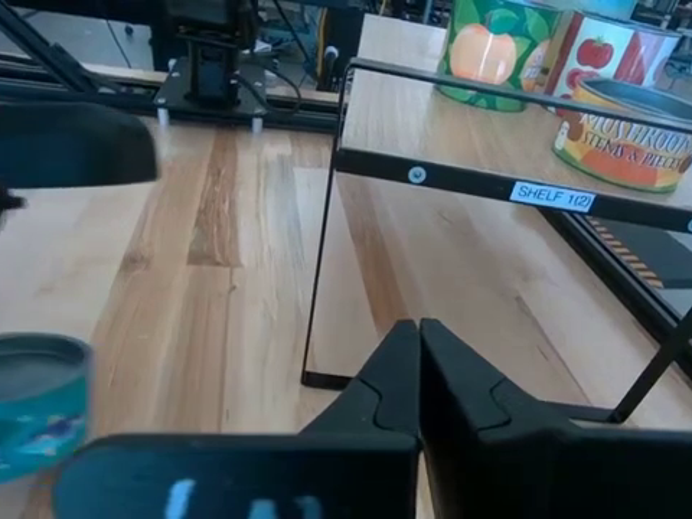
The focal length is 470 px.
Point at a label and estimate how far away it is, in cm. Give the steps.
Position in the image: (529, 193)
Edges: (512, 190), (591, 204)
Apparent span = √((591 − 512)² + (204 − 190)²) = 80 px
True span ≈ 3.6 cm
Distance from the camera = focal length × true span / apparent span = 470 × 3.6 / 80 = 21.1 cm
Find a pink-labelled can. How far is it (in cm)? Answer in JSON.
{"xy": [613, 49], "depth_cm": 26.9}
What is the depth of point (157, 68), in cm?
91.7
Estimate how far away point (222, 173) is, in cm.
46.9
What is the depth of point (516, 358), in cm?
32.6
